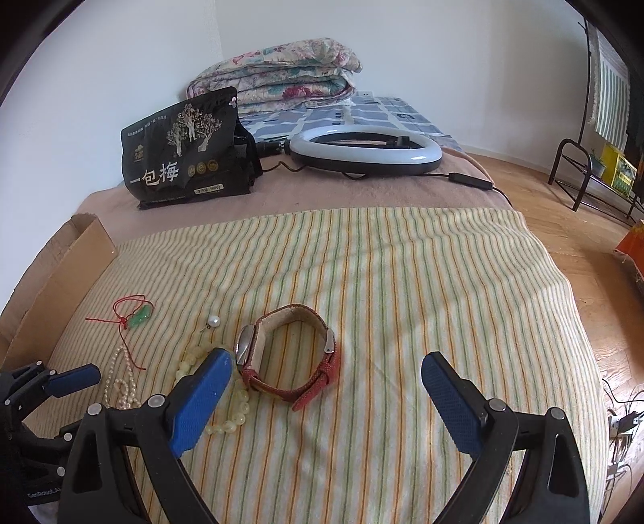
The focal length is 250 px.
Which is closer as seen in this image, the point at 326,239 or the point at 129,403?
the point at 129,403

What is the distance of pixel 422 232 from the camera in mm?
214

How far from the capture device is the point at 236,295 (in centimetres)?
18.1

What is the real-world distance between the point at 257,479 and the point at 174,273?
0.626 ft

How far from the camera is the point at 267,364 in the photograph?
0.482ft

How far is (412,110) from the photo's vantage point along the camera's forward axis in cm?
78.2

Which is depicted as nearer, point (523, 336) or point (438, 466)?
point (438, 466)

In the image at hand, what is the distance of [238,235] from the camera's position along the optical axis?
0.770 feet

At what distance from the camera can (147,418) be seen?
0.055 m

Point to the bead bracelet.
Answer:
(242, 408)

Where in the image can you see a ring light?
(364, 151)

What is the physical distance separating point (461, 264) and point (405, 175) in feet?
0.584

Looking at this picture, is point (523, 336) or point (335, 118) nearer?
point (523, 336)

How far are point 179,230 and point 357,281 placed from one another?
0.700 ft

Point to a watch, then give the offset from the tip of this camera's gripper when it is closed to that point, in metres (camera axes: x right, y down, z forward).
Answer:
(290, 355), offset (-0.022, 0.010, 0.020)

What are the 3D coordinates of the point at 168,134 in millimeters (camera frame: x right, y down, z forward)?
(-222, -208, 258)

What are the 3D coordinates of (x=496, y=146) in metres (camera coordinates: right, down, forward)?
(1.151, -0.898, 1.175)

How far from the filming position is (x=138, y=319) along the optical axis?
0.172 metres

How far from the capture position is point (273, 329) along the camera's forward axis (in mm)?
161

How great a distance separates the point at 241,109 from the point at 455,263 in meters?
1.067
